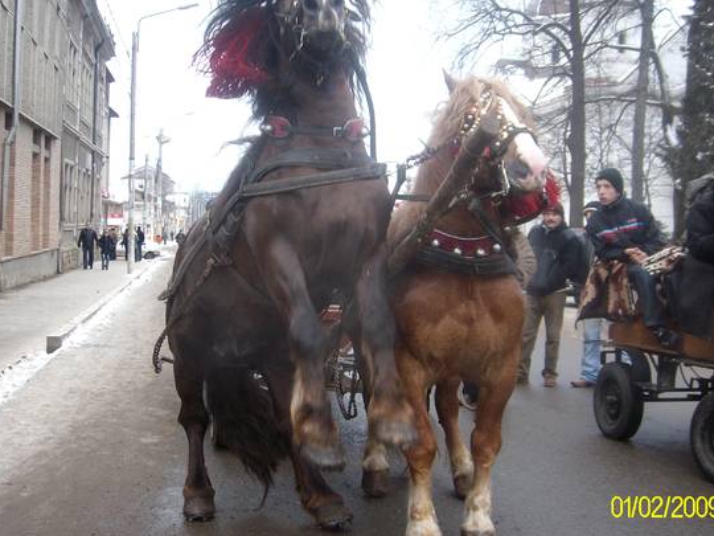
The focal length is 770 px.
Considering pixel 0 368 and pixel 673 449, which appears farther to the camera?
pixel 0 368

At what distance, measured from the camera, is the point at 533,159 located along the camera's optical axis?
11.1ft

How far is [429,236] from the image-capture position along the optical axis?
390 cm

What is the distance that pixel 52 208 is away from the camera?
27069 millimetres

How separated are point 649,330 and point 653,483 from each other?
50.0 inches

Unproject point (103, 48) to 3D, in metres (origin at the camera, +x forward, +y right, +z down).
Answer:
(41.42, -13.76, -11.92)

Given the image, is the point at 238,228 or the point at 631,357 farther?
the point at 631,357

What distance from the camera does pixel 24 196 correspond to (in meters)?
22.2

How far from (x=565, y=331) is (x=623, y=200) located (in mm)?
7887

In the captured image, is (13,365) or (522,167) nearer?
(522,167)

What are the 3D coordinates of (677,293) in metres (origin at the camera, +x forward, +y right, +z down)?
(5.40, 2.23, 0.17)

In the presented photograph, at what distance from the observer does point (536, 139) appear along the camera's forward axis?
147 inches

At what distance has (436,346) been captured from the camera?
381cm

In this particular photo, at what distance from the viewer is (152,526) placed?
4.35 meters

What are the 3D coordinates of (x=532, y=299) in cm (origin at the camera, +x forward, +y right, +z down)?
(901, 204, 37)

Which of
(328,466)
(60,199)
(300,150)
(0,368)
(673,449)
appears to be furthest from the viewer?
(60,199)

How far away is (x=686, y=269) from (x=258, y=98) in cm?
318

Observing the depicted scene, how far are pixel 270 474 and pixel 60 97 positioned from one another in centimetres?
2667

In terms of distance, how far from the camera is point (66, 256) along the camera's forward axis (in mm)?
30296

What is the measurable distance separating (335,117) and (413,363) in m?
1.28

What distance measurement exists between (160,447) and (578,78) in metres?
16.0

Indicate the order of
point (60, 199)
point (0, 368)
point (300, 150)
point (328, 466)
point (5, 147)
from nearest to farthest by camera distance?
point (328, 466) → point (300, 150) → point (0, 368) → point (5, 147) → point (60, 199)

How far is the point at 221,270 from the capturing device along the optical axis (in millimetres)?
4224
